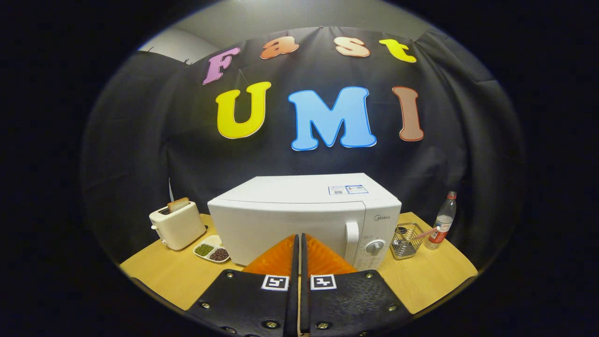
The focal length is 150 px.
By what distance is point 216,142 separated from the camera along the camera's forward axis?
66.1 cm

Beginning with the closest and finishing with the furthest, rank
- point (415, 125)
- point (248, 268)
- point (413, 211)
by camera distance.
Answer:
point (248, 268) → point (415, 125) → point (413, 211)

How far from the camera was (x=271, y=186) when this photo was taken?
40.9 centimetres

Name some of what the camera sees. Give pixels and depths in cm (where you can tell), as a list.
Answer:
- vertical handle (352, 238): 23.3 cm
- toaster (177, 225)
- bottle (443, 220)
- wire basket (405, 239)
- control knob (374, 247): 24.5 cm
- small divided dish (211, 250): 38.3 cm

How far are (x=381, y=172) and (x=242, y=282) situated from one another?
642 mm

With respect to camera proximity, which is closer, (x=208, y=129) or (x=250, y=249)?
(x=250, y=249)

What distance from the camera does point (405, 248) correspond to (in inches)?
12.15

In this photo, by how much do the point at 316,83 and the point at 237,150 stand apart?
0.503m

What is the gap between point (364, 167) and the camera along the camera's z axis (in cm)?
59.5

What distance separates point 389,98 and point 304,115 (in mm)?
394

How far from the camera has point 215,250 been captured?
38.9 cm

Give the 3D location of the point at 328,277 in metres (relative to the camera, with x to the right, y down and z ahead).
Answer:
(0.014, 0.067, 0.067)

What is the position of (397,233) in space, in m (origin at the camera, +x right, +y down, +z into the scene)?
(0.273, 0.197, 0.358)

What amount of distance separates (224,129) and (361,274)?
0.787 meters

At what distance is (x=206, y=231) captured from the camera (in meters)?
0.518

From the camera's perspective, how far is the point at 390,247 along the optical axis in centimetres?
36.7

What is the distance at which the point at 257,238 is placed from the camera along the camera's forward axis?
28.1 centimetres

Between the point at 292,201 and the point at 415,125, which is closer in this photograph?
the point at 292,201
